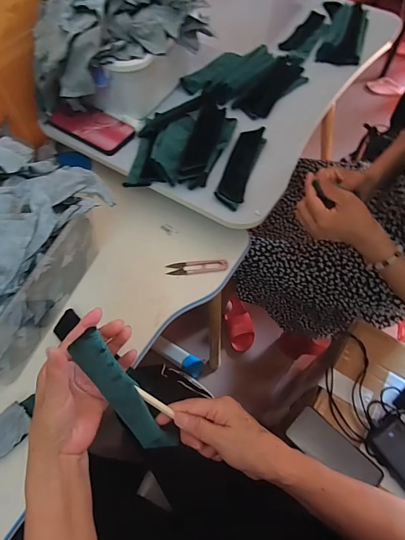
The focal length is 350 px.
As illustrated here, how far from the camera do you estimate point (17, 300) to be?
40.5cm

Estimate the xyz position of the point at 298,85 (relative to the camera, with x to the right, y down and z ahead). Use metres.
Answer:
(0.208, -0.403, 0.753)

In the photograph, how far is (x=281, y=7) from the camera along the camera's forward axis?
817mm

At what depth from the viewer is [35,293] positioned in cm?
45.0

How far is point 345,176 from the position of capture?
58.7 centimetres

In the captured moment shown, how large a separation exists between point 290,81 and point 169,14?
0.30 m

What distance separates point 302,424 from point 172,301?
0.34m

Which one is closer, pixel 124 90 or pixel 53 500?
pixel 53 500

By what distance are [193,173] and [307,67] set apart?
44.9cm

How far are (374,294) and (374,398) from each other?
20.5 centimetres

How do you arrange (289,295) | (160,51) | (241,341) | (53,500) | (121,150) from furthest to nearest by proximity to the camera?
(241,341) > (289,295) > (121,150) > (160,51) > (53,500)

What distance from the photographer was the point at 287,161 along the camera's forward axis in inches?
24.54

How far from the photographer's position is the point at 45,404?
0.32 meters

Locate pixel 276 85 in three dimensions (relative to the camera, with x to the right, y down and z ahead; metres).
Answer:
(0.156, -0.387, 0.725)

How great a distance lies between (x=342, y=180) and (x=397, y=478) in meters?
0.52

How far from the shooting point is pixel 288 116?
0.69 metres

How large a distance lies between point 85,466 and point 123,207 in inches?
15.78

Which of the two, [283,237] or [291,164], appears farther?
[283,237]

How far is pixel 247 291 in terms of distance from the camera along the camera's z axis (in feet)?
2.96

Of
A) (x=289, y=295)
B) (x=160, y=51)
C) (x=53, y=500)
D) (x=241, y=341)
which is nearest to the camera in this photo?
(x=53, y=500)

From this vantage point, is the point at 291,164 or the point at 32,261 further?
the point at 291,164

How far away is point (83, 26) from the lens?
0.53 m

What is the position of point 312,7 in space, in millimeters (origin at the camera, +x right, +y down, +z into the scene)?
(289, -693, 910)
